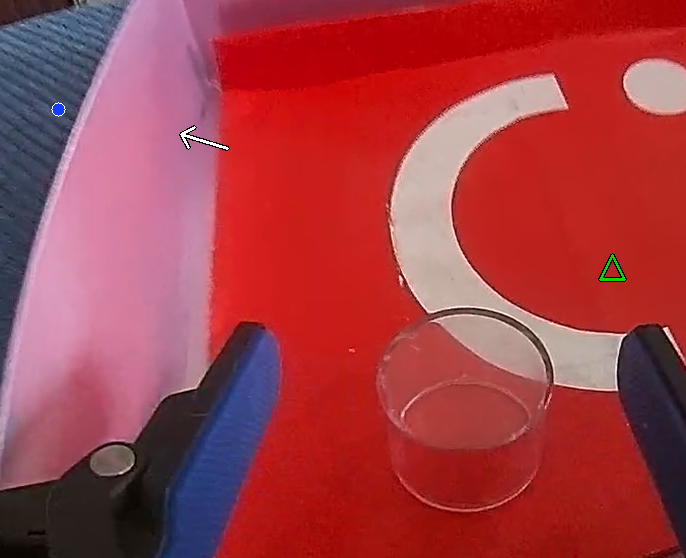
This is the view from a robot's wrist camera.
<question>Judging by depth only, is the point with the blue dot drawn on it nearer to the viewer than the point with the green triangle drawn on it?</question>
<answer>no</answer>
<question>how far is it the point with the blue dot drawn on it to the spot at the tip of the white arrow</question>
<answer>About 0.100 m apart.</answer>
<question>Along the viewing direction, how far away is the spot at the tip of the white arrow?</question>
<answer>I'd estimate 0.217 m.</answer>
